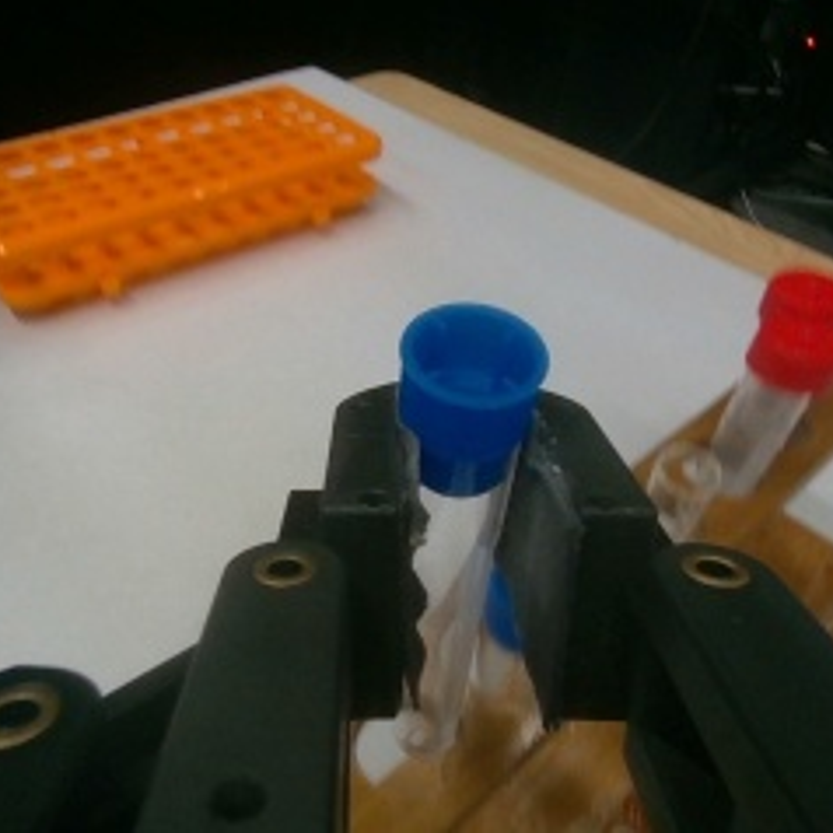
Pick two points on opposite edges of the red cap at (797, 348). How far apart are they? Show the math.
Real size ≈ 1.7 cm
Edges: (788, 390), (803, 325)
Apparent size = sqrt((803 - 788)^2 + (390 - 325)^2) = 67 px
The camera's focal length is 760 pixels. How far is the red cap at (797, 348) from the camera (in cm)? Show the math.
Distance = focal length * real size / apparent size = 760 * 1.7 / 67 = 19.3 cm
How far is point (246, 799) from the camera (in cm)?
4.4
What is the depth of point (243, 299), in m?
0.42
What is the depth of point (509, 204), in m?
0.51
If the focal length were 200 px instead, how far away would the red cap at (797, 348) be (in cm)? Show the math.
Distance = focal length * real size / apparent size = 200 * 1.7 / 67 = 5.1 cm
